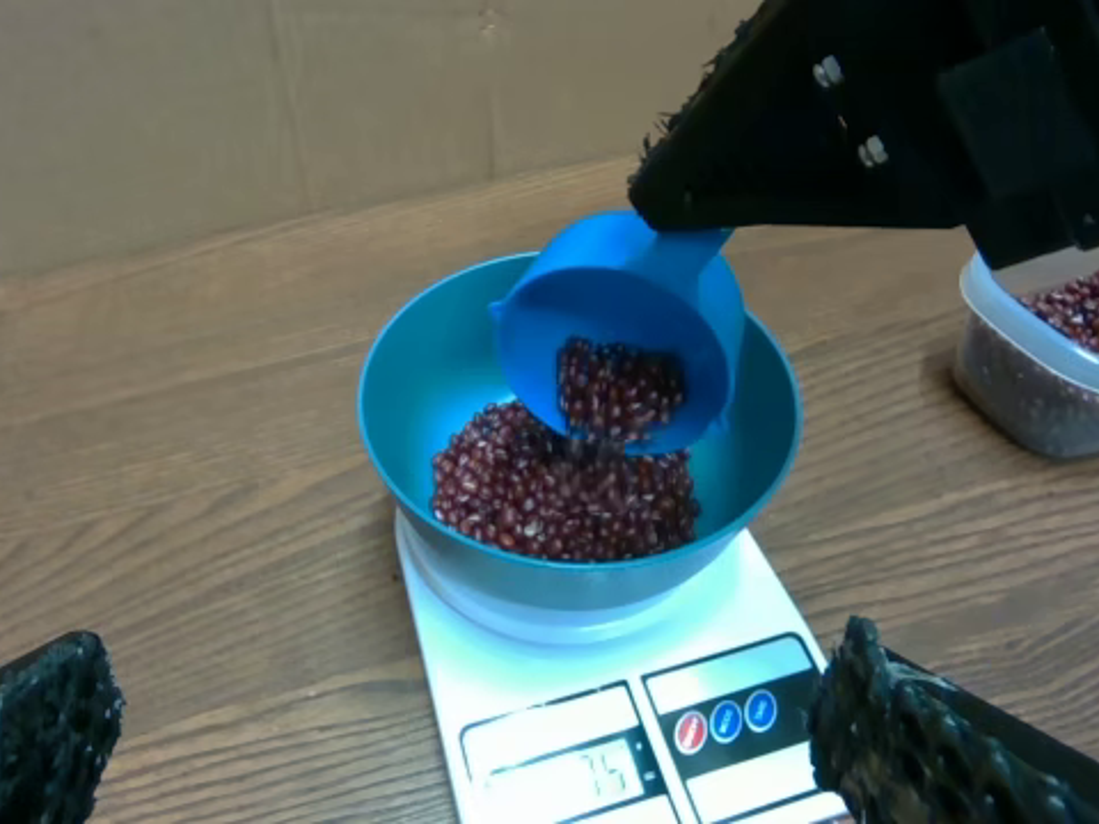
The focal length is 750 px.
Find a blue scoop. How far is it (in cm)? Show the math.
Position in the image: (628, 284)
Opposite edges: (490, 306), (740, 352)
Span in pixels = √((740 − 490)² + (352 − 306)²) = 254 px
Physical span ≈ 8.7 cm
Depth = focal length × physical span / span in pixels = 750 × 8.7 / 254 = 25.7 cm
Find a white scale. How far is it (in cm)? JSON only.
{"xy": [623, 710], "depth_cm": 28.2}
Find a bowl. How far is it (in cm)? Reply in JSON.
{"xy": [429, 374], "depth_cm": 34.2}
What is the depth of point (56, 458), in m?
0.414
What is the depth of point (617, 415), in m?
0.266
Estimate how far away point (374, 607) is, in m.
0.341
